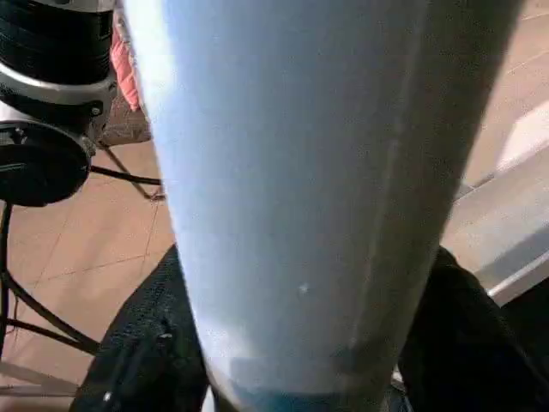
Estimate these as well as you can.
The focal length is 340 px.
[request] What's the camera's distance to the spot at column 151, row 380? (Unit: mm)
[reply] 61
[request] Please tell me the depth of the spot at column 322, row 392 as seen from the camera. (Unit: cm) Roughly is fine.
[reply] 7
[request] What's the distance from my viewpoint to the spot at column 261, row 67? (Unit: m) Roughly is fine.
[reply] 0.04
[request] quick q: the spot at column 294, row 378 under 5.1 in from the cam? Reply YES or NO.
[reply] YES.
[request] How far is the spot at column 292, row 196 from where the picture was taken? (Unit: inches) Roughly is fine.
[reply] 2
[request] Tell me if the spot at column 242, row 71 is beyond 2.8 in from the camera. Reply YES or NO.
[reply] NO.
